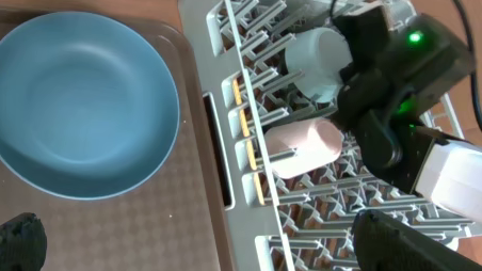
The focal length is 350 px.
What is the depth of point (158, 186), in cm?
41.8
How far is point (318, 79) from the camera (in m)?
0.495
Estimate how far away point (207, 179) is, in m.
0.449
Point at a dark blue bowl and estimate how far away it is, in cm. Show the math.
Pixel: (79, 105)
Edge pixels: (78, 12), (78, 198)
Apparent size = 198 − 12 = 186 px
Actual size ≈ 19.9 cm
Distance from the camera = focal length × actual size / apparent size = 350 × 19.9 / 186 = 37.4 cm
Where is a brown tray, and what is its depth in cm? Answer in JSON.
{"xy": [138, 244], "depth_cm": 38.4}
